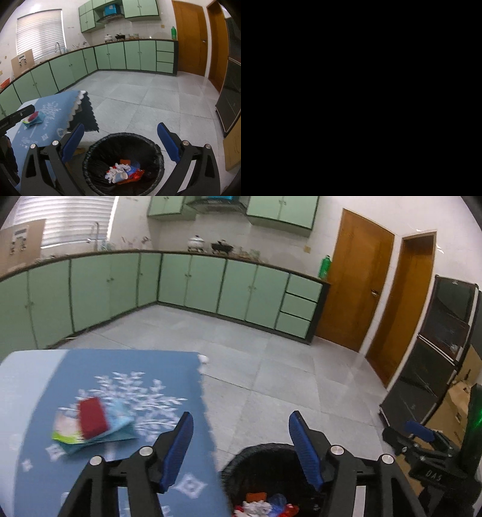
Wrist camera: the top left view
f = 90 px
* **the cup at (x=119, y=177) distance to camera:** 36.0 cm
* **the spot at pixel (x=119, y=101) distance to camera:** 117.3 cm
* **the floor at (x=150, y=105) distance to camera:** 101.7 cm
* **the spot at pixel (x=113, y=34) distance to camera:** 221.0 cm
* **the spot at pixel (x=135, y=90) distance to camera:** 133.6 cm
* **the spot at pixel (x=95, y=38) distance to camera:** 249.8 cm
